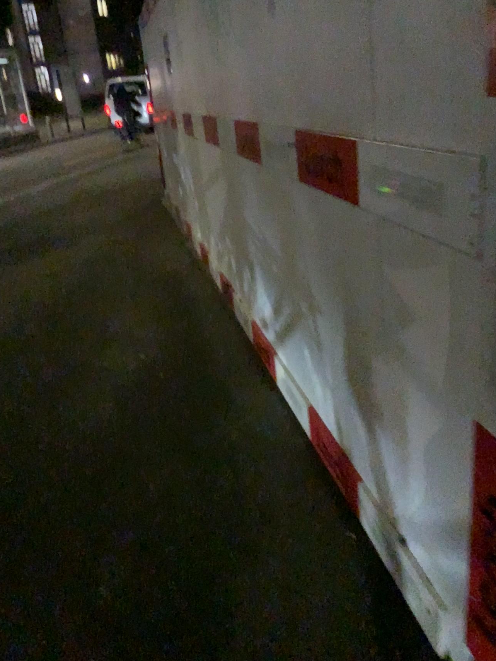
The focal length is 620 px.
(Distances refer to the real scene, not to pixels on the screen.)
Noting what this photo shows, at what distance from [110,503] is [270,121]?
1.41m

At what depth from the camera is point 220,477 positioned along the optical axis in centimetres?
220

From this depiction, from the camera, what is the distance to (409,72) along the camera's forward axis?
1078 millimetres

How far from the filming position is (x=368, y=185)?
1330 millimetres

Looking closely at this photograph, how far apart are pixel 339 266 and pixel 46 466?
143 centimetres

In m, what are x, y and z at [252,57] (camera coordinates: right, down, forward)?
(0.02, -0.98, 2.21)

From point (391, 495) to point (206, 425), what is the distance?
107cm

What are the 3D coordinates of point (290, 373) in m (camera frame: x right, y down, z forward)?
(0.17, 0.17, 2.47)

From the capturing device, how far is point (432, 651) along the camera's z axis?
1415mm

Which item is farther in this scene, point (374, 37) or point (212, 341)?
point (212, 341)

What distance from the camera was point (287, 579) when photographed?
1.71 meters

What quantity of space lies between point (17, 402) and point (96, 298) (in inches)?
61.3

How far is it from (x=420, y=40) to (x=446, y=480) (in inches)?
31.9

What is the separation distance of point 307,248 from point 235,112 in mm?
1013

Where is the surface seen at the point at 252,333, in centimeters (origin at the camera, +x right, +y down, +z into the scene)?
(2, 1, 309)

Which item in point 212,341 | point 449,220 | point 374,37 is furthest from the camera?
point 212,341

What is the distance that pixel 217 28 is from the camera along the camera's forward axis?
9.02 feet

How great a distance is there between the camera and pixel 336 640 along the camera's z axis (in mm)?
1495

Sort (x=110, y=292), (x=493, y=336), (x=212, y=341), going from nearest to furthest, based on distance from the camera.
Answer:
(x=493, y=336), (x=212, y=341), (x=110, y=292)

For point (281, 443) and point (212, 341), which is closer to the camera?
point (281, 443)

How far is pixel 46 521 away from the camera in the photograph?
2086 mm

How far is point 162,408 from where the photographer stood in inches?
107

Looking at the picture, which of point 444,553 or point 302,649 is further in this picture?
point 302,649
